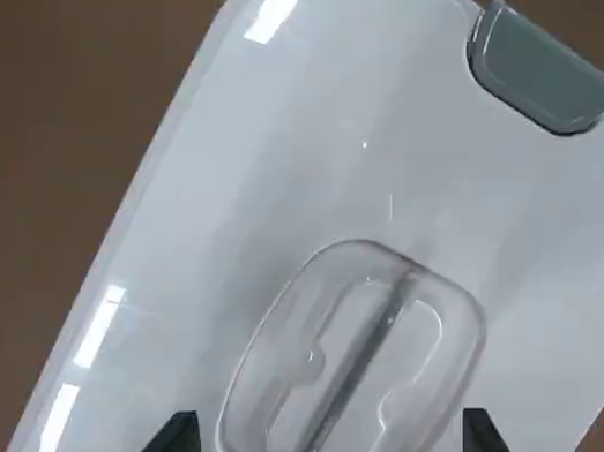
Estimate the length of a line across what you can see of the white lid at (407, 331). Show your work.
True size ≈ 23.0 cm
Edge pixels: (127, 192), (591, 423)
Size in pixels = √((591 - 127)² + (423 - 192)²) = 518 px
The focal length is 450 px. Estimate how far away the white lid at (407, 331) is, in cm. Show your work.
Distance from the camera = focal length · true size / size in pixels = 450 · 23.0 / 518 = 20.0 cm
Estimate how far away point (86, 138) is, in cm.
16.6
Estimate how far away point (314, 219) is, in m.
0.179
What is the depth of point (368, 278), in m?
0.187
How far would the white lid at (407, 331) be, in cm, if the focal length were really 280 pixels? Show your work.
Distance from the camera = focal length · true size / size in pixels = 280 · 23.0 / 518 = 12.4 cm
